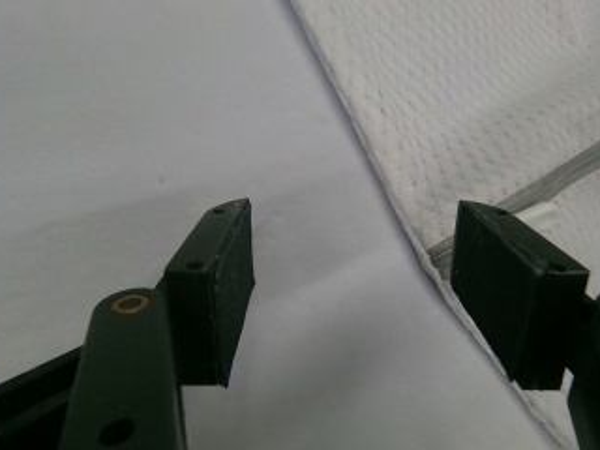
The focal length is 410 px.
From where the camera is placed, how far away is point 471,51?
0.562 feet

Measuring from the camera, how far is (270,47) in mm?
143

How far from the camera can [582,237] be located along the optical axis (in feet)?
0.55

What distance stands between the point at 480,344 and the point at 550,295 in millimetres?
78

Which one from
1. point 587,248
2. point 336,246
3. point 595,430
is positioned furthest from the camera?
point 587,248

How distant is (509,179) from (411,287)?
2.47 inches

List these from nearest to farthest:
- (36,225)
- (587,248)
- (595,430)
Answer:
(595,430) → (36,225) → (587,248)

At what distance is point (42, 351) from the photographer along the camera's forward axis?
4.03 inches

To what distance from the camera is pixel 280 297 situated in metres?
0.12

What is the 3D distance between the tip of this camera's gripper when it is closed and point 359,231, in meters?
0.03

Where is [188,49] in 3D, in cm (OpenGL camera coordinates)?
(-3.6, 5.7, -13.4)

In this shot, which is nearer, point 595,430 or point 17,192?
point 595,430

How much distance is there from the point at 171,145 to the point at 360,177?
0.06 meters

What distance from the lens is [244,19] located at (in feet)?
0.47

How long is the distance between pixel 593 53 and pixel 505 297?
0.618 feet

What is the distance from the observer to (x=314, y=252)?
13.0 cm

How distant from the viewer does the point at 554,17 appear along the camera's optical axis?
19.6cm

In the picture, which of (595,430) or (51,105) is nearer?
(595,430)

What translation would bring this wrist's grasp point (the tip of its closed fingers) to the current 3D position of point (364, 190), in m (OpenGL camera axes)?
(0.009, 0.014, -0.029)

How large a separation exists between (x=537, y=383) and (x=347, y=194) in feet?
0.27

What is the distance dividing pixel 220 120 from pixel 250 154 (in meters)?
0.01

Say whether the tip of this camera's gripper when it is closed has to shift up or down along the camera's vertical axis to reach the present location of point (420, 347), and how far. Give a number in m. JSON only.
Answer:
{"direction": "down", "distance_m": 0.038}

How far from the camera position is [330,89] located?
0.15 metres

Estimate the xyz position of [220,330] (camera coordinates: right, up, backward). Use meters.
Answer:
(-0.014, -0.019, -0.073)

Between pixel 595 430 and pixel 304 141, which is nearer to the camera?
pixel 595 430

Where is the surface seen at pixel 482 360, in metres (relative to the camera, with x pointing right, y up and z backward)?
(0.063, -0.047, -0.137)

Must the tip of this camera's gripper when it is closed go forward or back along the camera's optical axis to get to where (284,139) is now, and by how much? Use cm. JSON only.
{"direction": "forward", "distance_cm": 2.5}
